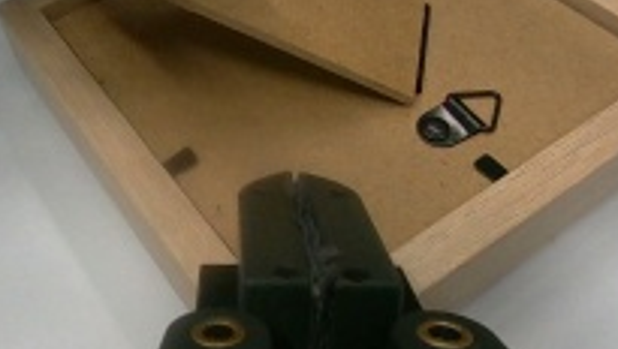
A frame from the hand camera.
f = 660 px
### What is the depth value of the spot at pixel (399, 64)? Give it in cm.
14.5

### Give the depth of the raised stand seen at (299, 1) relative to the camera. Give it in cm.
14.2

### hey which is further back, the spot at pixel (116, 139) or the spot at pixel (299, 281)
spot at pixel (116, 139)

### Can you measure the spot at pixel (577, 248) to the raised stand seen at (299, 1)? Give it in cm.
8.2

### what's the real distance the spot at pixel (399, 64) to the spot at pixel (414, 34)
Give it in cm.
1.2

